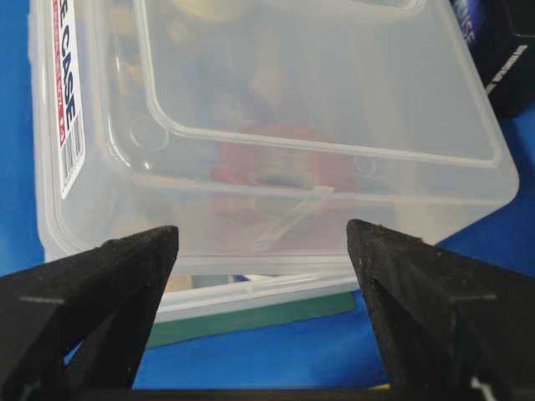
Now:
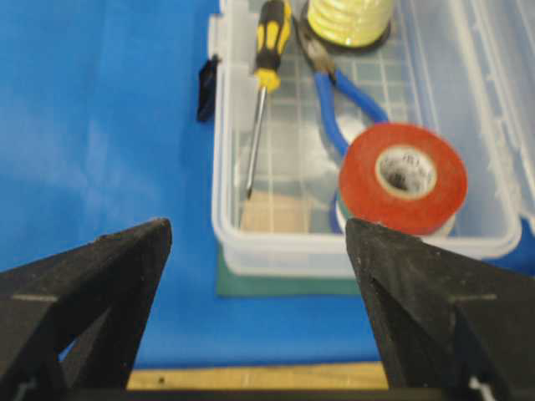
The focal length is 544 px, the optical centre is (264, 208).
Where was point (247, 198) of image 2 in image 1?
hidden
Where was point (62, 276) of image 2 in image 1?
on the gripper
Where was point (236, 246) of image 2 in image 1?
hidden
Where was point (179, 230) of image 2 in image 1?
hidden
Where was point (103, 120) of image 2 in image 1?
out of view
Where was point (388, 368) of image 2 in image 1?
on the gripper
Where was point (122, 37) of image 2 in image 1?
out of view
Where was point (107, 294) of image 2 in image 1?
on the gripper
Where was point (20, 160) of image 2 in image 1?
out of view
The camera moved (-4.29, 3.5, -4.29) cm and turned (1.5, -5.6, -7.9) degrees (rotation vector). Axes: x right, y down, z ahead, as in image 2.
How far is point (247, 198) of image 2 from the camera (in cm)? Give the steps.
Same point in image 1: hidden, so can't triangulate
Depth ≈ 39.4 cm
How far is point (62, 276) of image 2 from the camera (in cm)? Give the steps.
Same point in image 1: it moves with the camera, so can't triangulate
Depth ≈ 10.0 cm
